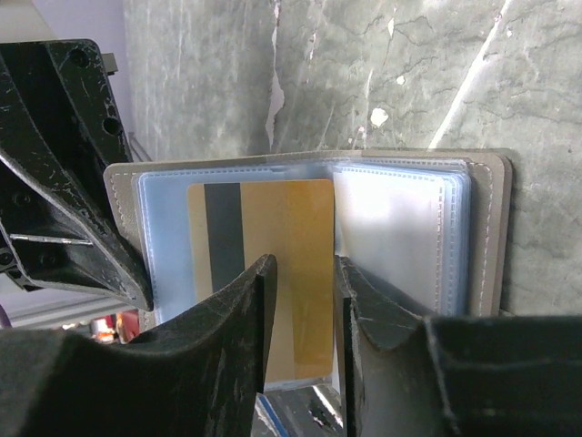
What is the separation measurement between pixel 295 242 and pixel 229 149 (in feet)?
0.459

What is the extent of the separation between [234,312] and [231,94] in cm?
19.1

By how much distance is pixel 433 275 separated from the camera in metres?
0.107

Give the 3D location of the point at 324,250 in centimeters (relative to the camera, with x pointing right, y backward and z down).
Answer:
(1.3, -15.2, 1.2)

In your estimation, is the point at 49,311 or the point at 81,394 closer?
the point at 81,394

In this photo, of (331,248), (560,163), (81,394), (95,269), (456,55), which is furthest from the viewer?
(95,269)

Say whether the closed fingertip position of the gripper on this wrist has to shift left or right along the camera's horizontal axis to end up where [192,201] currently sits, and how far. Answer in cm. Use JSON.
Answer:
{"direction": "left", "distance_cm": 4.1}

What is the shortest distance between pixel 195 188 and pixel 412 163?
7.7cm

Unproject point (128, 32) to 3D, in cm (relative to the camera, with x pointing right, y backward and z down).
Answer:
(-22.8, -57.0, -26.3)

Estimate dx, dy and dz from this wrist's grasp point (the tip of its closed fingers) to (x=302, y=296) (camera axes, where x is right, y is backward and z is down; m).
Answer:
(-0.001, -0.005, 0.012)

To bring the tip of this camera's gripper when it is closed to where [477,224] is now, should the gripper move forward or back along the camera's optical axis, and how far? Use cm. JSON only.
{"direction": "back", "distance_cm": 5.1}

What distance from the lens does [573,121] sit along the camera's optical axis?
0.266 ft

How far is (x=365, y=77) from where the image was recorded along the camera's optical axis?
5.51 inches

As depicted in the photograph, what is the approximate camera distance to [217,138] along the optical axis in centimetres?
29.2

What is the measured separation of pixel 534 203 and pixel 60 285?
187 mm

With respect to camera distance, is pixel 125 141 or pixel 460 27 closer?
pixel 460 27

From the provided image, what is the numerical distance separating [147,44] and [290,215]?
40.9cm

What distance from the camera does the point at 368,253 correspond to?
0.134m

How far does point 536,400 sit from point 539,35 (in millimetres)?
87

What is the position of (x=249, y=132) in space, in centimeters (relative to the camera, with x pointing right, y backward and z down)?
(-2.4, -23.8, -5.1)

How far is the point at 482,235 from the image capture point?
0.098 metres

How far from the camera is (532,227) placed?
9.2 centimetres

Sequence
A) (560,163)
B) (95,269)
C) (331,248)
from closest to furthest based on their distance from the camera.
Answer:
1. (560,163)
2. (331,248)
3. (95,269)

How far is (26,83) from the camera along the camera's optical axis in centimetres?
17.4

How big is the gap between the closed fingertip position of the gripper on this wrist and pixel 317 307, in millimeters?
19

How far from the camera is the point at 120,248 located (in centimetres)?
15.4

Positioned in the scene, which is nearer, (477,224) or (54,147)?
(477,224)
